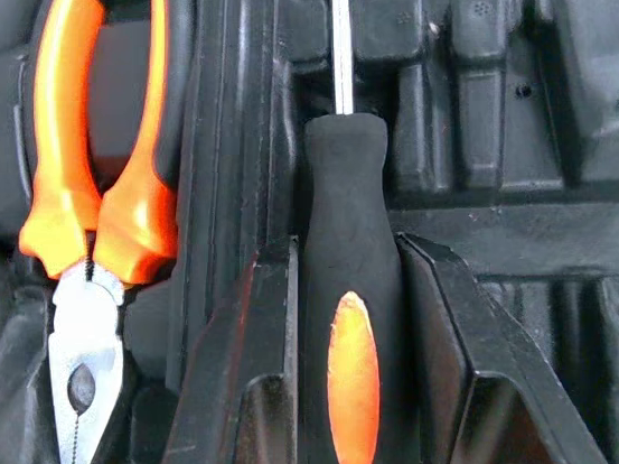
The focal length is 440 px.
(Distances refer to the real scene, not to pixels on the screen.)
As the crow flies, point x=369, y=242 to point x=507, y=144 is 0.044 m.
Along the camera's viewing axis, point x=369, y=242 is 0.080 m out.
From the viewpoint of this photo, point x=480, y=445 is 0.061 m away.
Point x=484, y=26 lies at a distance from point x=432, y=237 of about 0.049 m.
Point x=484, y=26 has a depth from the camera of 0.098 m.
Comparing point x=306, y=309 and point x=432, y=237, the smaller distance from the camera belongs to point x=306, y=309.
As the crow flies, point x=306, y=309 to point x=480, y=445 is 0.035 m.
